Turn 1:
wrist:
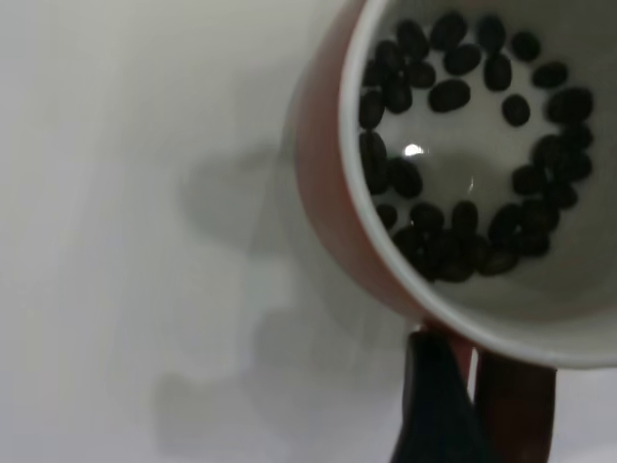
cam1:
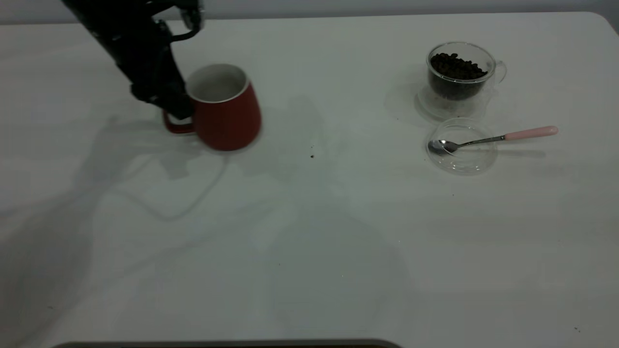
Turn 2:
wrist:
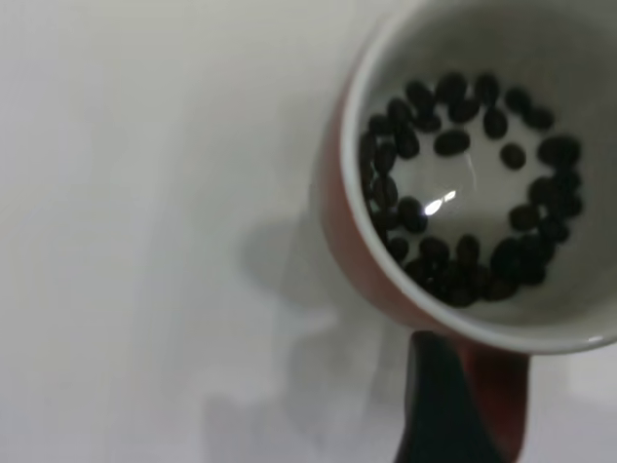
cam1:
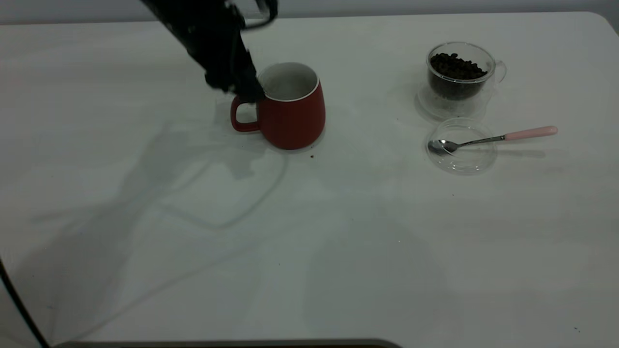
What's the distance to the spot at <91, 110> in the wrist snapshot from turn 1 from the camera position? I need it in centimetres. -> 18.7cm.
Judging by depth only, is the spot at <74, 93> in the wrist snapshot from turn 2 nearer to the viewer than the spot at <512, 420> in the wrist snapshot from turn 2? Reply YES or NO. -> NO.
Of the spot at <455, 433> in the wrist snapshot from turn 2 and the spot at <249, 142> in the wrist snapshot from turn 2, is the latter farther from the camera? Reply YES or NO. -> YES.
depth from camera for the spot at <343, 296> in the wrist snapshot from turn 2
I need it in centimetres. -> 21.6cm.
